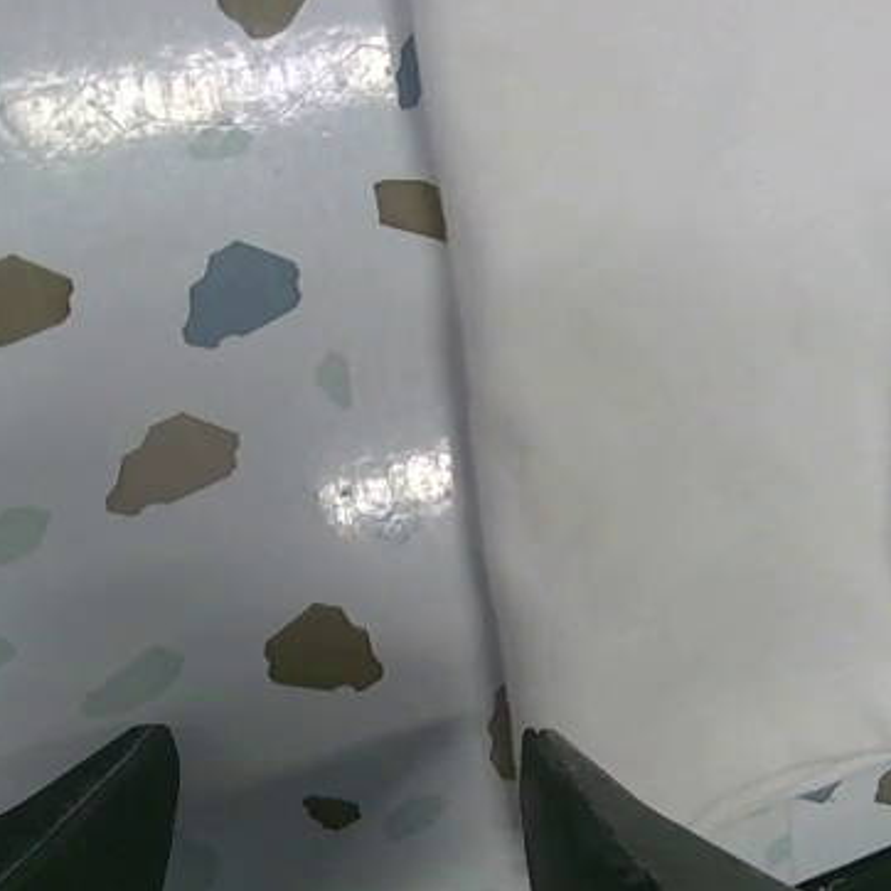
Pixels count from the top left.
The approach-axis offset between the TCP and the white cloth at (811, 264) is 0.071 m.
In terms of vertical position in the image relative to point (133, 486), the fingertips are further down.
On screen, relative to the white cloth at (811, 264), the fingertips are lower.
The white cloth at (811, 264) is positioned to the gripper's right.
